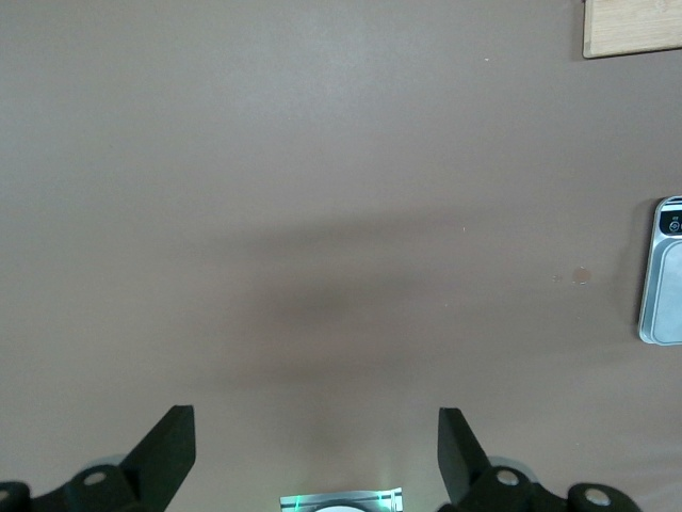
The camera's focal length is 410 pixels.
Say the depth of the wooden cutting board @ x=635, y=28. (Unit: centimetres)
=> It's about 46.5 centimetres away.
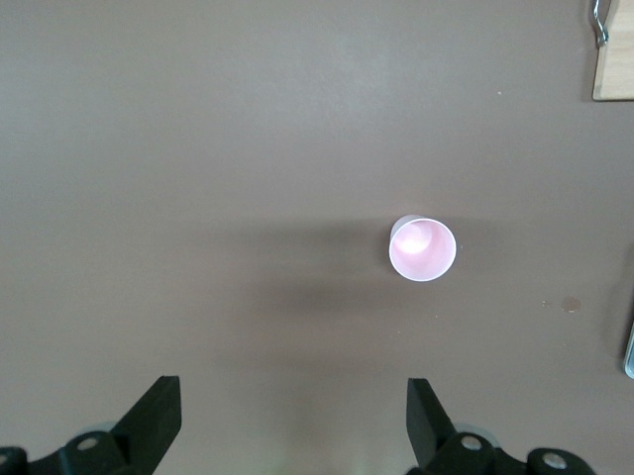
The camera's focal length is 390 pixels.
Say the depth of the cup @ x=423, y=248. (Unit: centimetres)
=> It's about 52.4 centimetres away.
